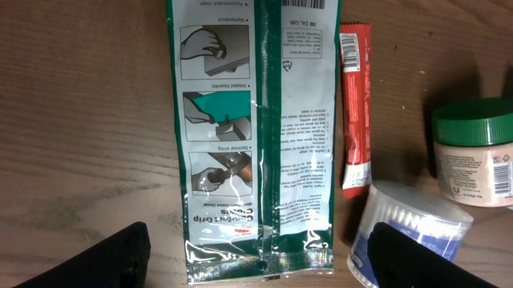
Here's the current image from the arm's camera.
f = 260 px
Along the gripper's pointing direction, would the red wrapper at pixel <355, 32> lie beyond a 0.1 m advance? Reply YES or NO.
YES
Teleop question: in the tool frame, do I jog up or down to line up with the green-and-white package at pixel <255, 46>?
Up.
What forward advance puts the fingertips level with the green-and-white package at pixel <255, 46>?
Approximately 135 mm.
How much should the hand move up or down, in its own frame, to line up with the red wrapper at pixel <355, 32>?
Up: 61 mm.
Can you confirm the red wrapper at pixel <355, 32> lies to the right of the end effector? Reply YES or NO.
YES
